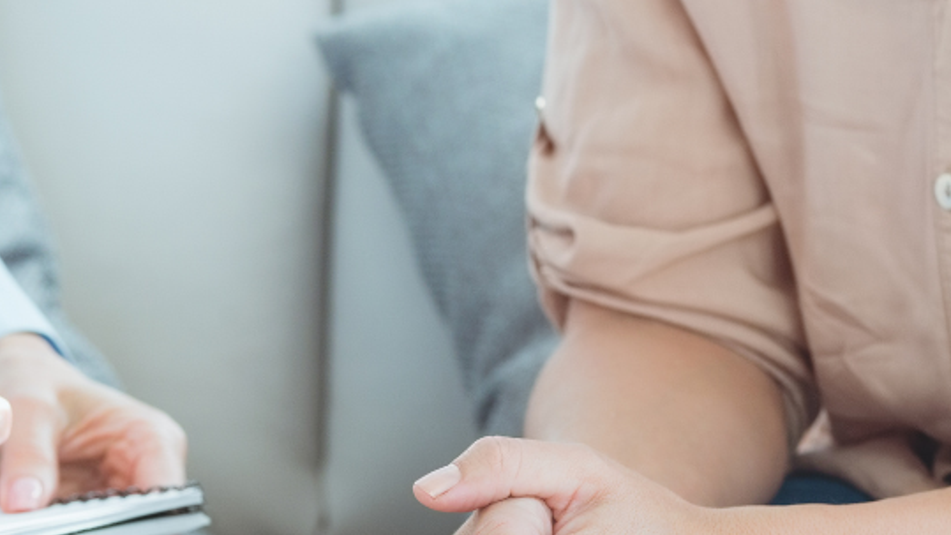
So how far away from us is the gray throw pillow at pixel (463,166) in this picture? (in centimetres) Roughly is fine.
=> 126 cm
